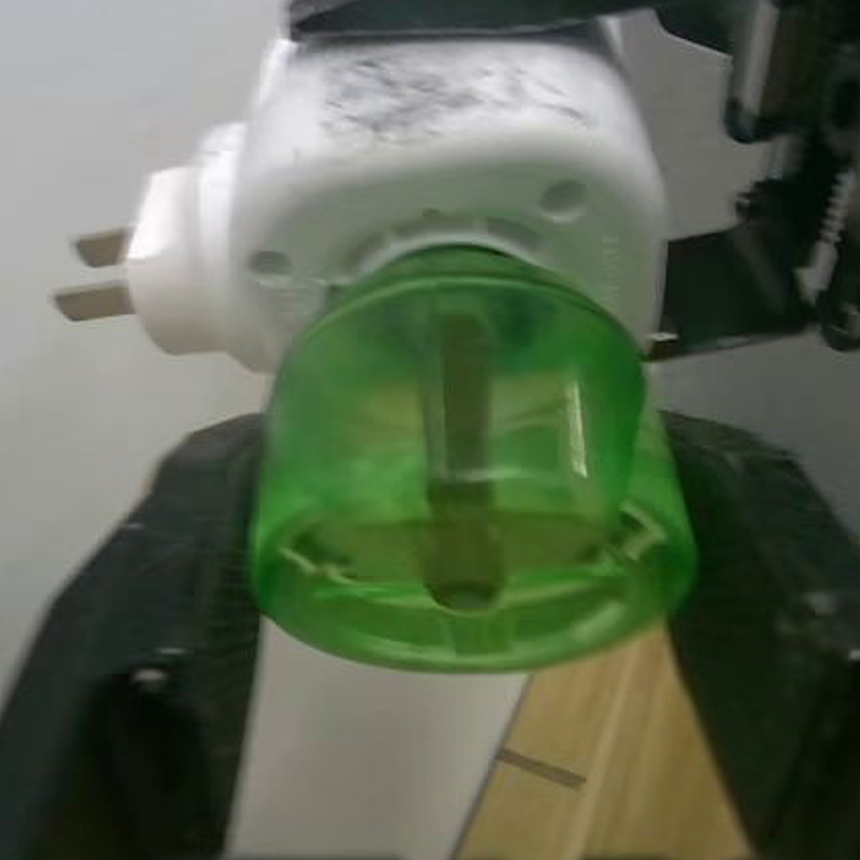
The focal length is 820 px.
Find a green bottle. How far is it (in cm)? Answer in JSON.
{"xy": [474, 511], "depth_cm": 6.8}
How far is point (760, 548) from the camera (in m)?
0.068
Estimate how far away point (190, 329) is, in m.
0.101
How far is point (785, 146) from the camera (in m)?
0.122
